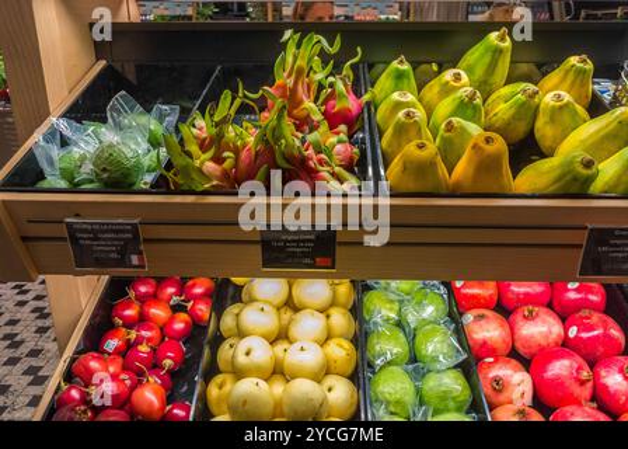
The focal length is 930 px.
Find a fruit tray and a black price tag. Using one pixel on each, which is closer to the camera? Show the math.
Fruit tray: pixel (517, 150), depth ≈ 191.7 cm
Black price tag: pixel (105, 244), depth ≈ 170.6 cm
Comparison: 170.6 < 191.7
Answer: black price tag
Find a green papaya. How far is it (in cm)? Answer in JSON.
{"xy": [558, 174], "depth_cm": 167.1}
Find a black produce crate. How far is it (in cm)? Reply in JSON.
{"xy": [248, 112], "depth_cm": 219.1}
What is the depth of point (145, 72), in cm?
209.6
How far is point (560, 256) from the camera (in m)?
1.710
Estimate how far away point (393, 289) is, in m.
2.408
